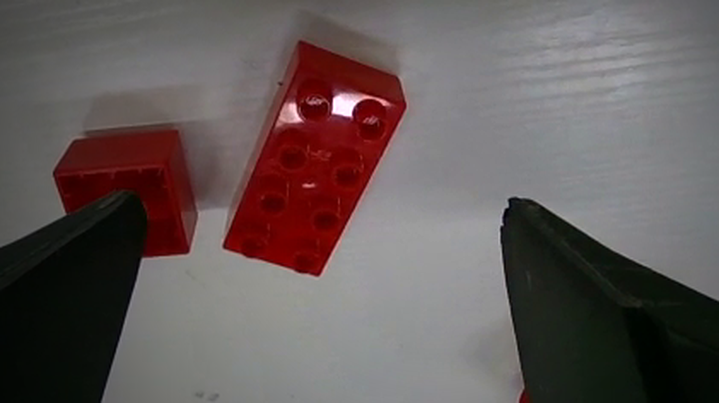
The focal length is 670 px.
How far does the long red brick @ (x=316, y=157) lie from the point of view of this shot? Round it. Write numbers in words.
seven inches
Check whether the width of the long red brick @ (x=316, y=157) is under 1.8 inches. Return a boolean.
true
